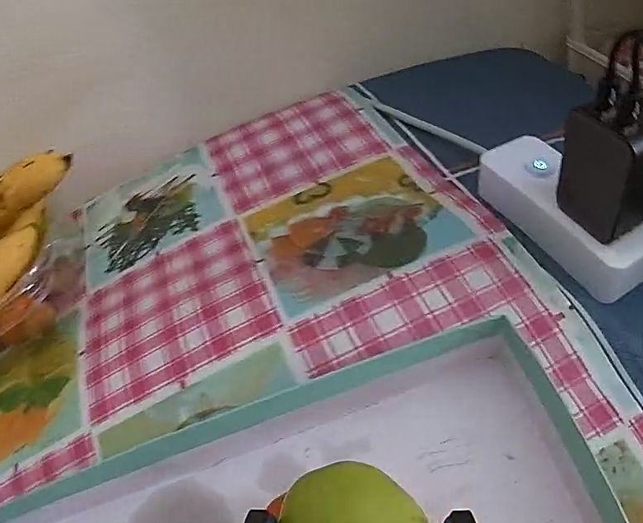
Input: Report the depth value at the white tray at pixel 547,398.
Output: It's roughly 18.5 cm from the lens.
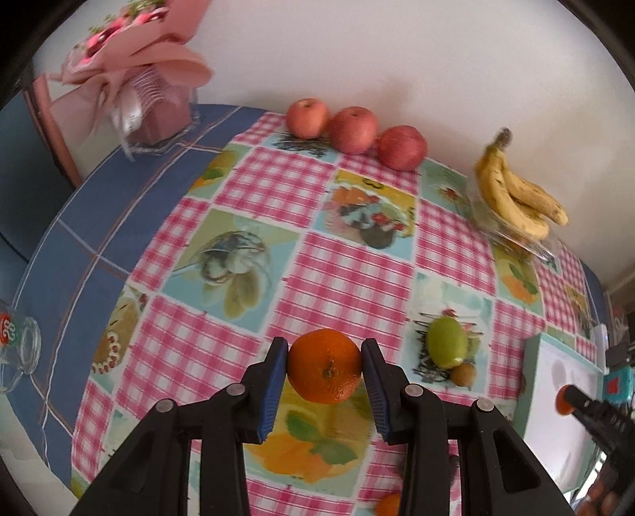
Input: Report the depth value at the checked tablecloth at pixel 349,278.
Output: It's roughly 24.3 cm from the lens.
